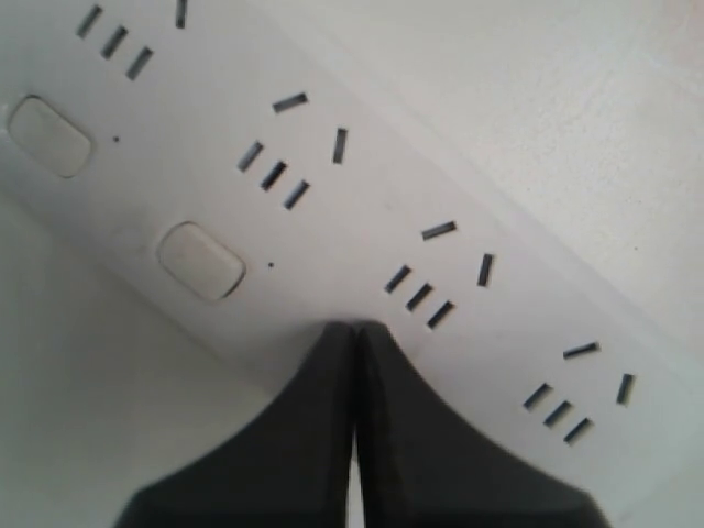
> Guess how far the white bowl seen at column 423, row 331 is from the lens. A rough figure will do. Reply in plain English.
I don't see any white bowl in this image.
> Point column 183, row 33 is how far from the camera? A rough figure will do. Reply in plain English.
Looking through the camera, point column 183, row 33 is about 4 inches away.
